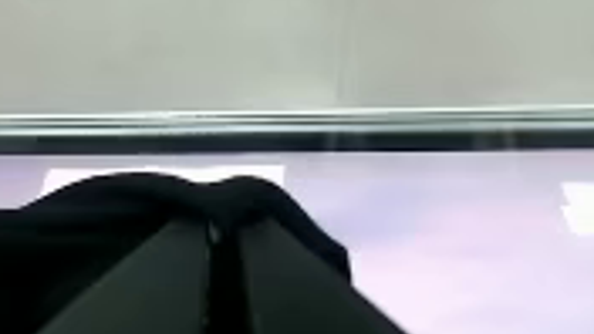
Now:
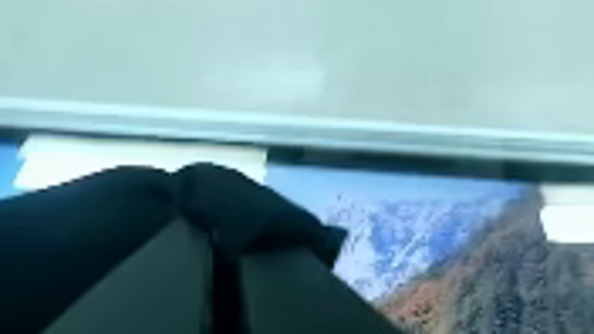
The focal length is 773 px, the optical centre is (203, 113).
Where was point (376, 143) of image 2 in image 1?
[393, 131]
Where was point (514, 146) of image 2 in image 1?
[528, 119]
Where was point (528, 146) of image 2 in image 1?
[541, 118]
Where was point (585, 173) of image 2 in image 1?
out of view
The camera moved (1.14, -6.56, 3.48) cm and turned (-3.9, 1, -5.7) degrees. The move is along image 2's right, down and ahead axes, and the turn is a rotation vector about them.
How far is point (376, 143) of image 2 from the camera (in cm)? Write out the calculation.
In image 1: (393, 131)
Lens distortion: small
Corrected for the turn = (393, 131) rotated by (3.9, -1, 5.7) degrees = (379, 97)
Disparity in y = 97 - 143 = -46 px
Pixels from centre = 97 - 113 = -16 px
Depth = (focal length * move down - pixels from centre * move ahead) / disparity = (773 * (-6.56) - (-16) * 3.48) / (-46) = (-5070.88 - (-55.68)) / (-46) = -5015.2 / (-46) = 109.0 cm
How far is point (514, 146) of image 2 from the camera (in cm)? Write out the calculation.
In image 1: (528, 119)
Lens distortion: small
Corrected for the turn = (528, 119) rotated by (3.9, -1, 5.7) degrees = (513, 98)
Disparity in y = 98 - 146 = -48 px
Pixels from centre = 98 - 113 = -15 px
Depth = (focal length * move down - pixels from centre * move ahead) / disparity = (773 * (-6.56) - (-15) * 3.48) / (-48) = (-5070.88 - (-52.2)) / (-48) = -5018.68 / (-48) = 104.6 cm
